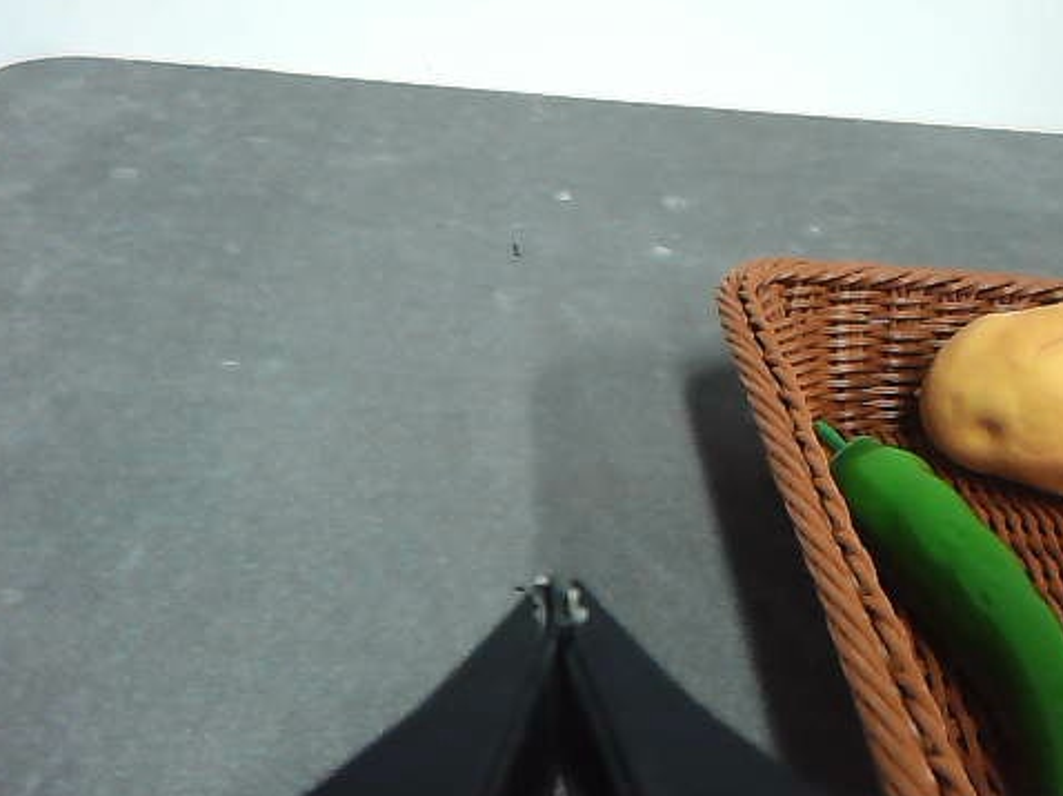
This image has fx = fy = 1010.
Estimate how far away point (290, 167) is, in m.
0.565
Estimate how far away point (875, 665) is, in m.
0.206
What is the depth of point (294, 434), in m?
0.353
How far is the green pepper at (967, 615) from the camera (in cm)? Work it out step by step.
Physical size: about 3.0 cm
Edges: (930, 637), (1031, 580)
Size in pixels = sqrt((1031 - 930)^2 + (637 - 580)^2) = 116 px
Distance = focal length * physical size / size in pixels = 1010 * 3.0 / 116 = 26.1 cm
